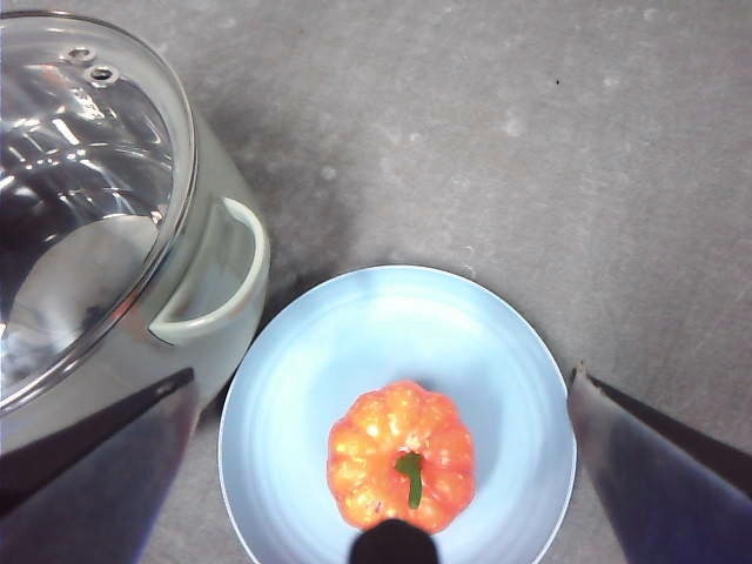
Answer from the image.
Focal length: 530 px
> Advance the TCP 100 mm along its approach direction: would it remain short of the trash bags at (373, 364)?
I can't tell, because I don't see any trash bags.
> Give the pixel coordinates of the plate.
(388, 316)
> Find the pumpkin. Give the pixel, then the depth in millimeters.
(401, 452), 263 mm
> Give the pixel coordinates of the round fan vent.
I can't spot any round fan vent.
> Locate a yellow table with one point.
I don't see the yellow table anywhere in the frame.
